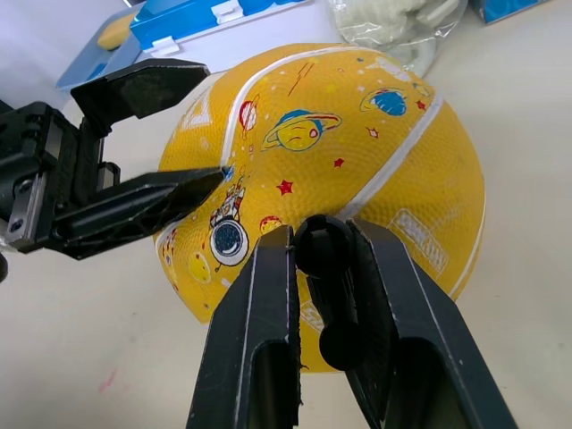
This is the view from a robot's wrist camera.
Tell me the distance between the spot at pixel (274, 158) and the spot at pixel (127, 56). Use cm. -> About 62.0cm.
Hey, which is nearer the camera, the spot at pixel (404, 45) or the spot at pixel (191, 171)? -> The spot at pixel (191, 171).
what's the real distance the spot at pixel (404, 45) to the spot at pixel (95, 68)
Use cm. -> About 63.3cm.
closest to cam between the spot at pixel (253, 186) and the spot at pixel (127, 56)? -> The spot at pixel (253, 186).
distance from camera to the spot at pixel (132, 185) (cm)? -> About 13.9cm.
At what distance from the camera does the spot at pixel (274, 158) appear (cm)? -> About 12.1cm.
